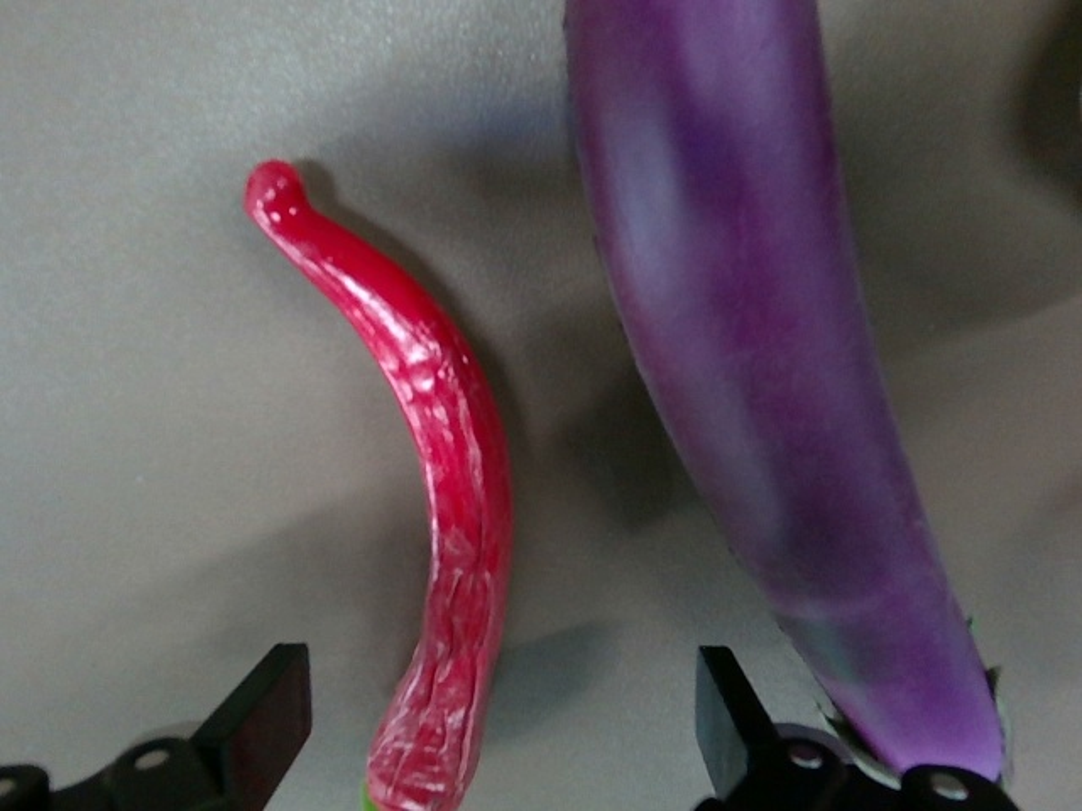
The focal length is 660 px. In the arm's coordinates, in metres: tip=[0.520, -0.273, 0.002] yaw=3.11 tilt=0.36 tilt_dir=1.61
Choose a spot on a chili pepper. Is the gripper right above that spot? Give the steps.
Chili pepper: at (442, 490)
Going straight down, the gripper lands at: (505, 638)
Gap right in the picture ~ -0.011 m
Gap up in the picture ~ 0.052 m
Picture right, in the arm's axes = (cos(yaw), sin(yaw)) = (cos(3.11), sin(3.11)) = (-1.000, 0.032)
Picture up, in the arm's axes = (-sin(yaw), cos(yaw)) = (-0.032, -1.000)
Move = gap right * picture right + gap up * picture up = -0.011 * (-1.000, 0.032) + 0.052 * (-0.032, -1.000) = (0.009, -0.052) m
Target = tip + move = (0.520, -0.273) + (0.009, -0.052) = (0.529, -0.325) m
Distance to move = sqrt(0.009**2 + (-0.052)**2) = 0.053 m
Lined up (within 0.02 m)? 0.053 >= 0.02, so no
